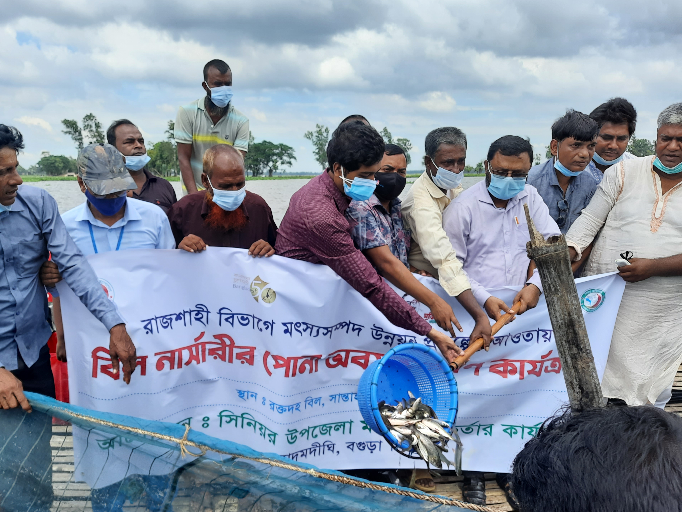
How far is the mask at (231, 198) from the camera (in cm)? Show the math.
Endpoints: (211, 198), (244, 198)
Real size ≈ 11.7 cm
Size in the image = 244 − 211 = 33 px
Focal length ≈ 570 px
Depth = focal length × real size ÷ size in the image = 570 × 11.7 ÷ 33 = 202.1 cm
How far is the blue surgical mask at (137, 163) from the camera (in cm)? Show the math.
Endpoints: (125, 162), (149, 160)
Real size ≈ 10.9 cm
Size in the image = √((149 − 125)² + (162 − 160)²) = 24 px
Depth = focal length × real size ÷ size in the image = 570 × 10.9 ÷ 24 = 258.9 cm
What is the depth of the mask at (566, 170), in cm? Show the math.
Endpoints: (555, 157), (581, 173)
Real size ≈ 10.9 cm
Size in the image = √((581 − 555)² + (173 − 157)²) = 31 px
Depth = focal length × real size ÷ size in the image = 570 × 10.9 ÷ 31 = 200.4 cm
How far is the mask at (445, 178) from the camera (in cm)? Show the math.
Endpoints: (430, 177), (463, 177)
Real size ≈ 12.7 cm
Size in the image = 463 − 430 = 33 px
Depth = focal length × real size ÷ size in the image = 570 × 12.7 ÷ 33 = 219.4 cm
